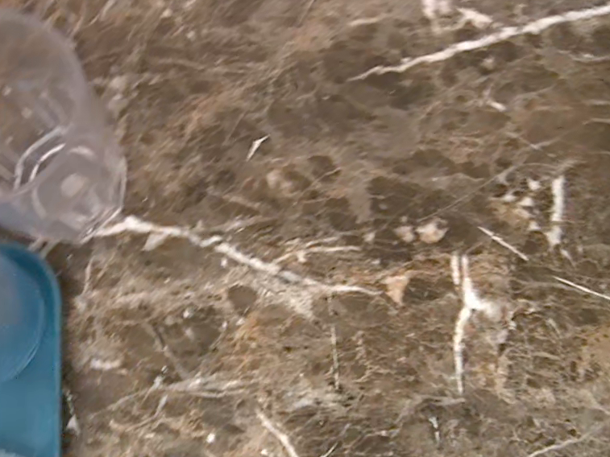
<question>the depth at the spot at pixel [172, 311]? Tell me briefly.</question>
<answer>The camera is 29 cm from the spot at pixel [172, 311].</answer>
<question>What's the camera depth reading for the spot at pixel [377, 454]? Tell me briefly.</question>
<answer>27 cm or so.</answer>
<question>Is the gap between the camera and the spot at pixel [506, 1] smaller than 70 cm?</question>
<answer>yes</answer>
